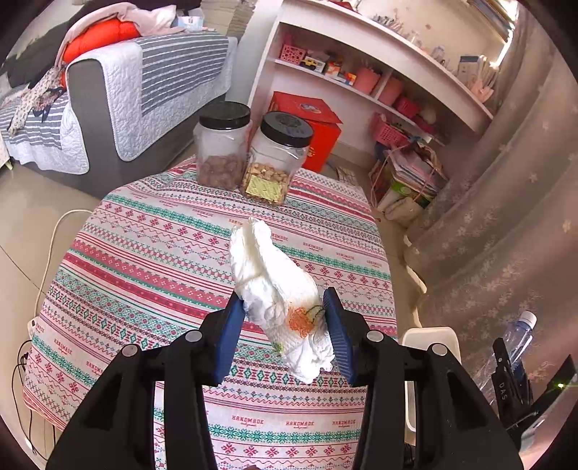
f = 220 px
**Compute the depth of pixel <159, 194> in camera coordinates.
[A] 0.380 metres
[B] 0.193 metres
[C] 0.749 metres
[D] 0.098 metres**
[A] 0.380 metres

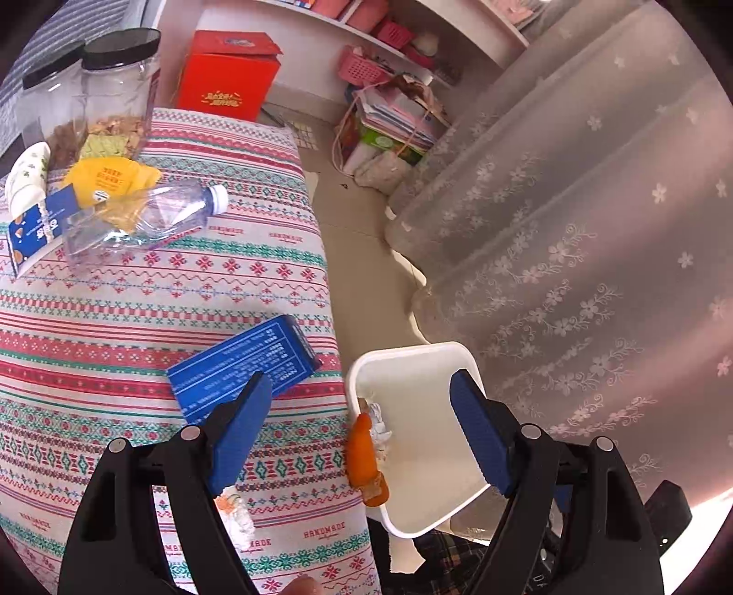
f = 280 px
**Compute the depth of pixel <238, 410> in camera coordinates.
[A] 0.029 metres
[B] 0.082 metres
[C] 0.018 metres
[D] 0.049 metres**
[B] 0.082 metres

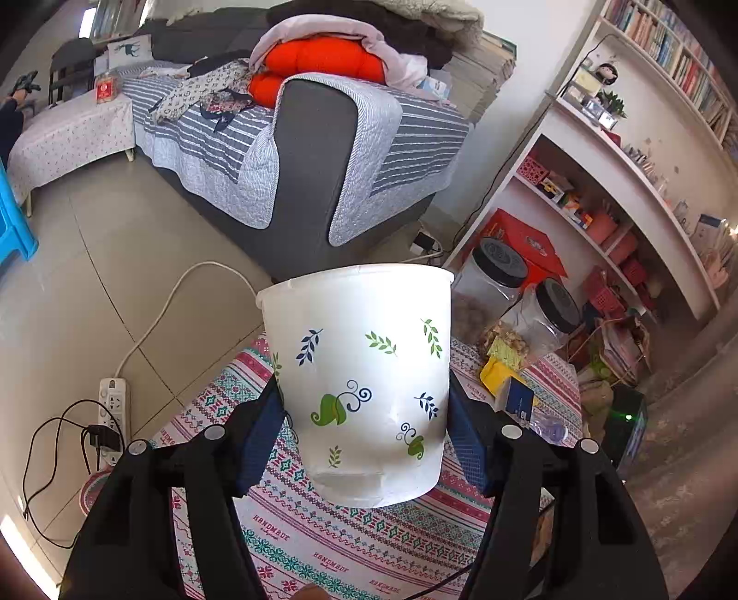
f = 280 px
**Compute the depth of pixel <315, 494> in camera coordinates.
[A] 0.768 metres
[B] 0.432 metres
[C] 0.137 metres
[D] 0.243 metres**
[D] 0.243 metres

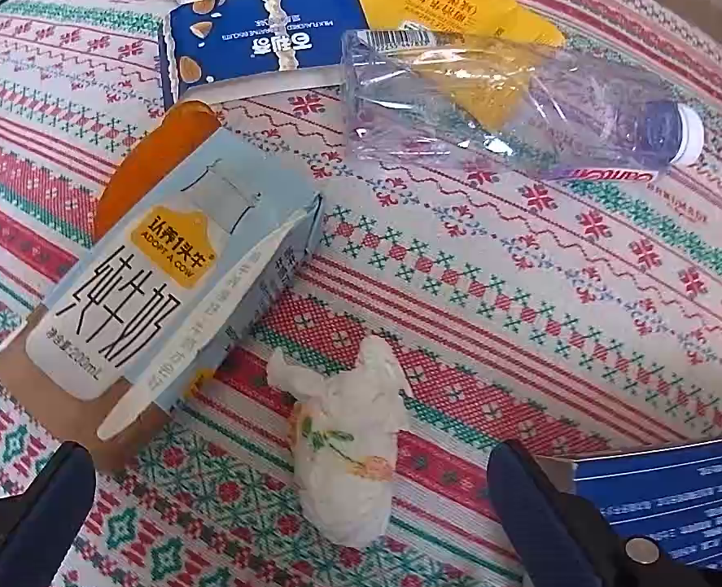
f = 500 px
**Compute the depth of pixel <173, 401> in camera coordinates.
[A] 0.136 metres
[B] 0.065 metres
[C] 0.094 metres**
[A] 0.136 metres

